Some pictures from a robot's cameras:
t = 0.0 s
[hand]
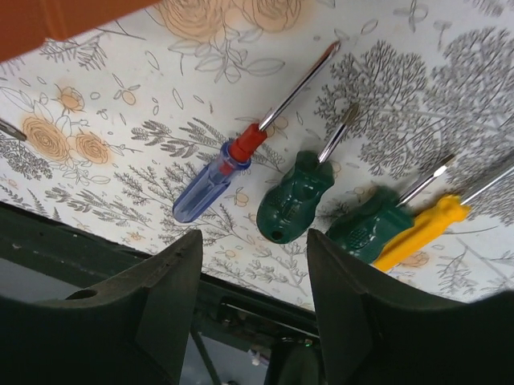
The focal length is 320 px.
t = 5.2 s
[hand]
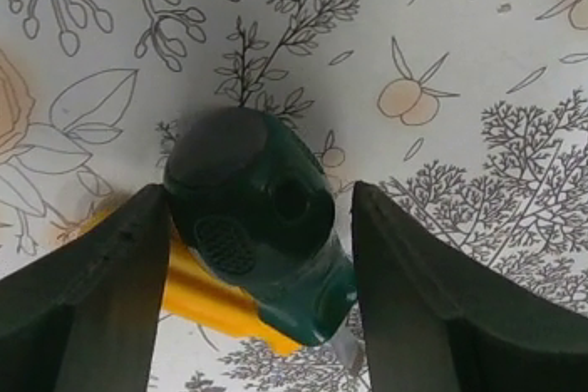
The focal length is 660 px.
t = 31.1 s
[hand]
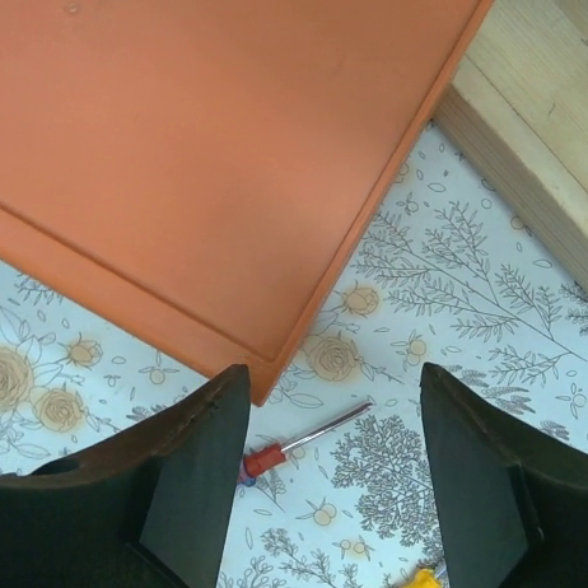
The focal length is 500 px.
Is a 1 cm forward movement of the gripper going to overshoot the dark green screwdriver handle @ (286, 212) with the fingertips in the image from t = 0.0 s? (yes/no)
no
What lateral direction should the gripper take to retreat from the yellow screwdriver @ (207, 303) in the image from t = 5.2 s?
right
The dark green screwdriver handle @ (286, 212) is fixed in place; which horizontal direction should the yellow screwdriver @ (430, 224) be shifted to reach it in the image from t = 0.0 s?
left
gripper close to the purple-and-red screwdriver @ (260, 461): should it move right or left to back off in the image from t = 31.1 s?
right
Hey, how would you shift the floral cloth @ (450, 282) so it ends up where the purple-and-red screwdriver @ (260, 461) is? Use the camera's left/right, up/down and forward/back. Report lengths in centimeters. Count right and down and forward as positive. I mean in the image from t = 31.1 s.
(-11.4, 10.5, -1.2)
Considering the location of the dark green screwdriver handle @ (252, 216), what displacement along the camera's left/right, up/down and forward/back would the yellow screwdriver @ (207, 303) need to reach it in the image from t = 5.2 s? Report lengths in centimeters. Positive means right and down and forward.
(1.2, -2.6, -2.8)
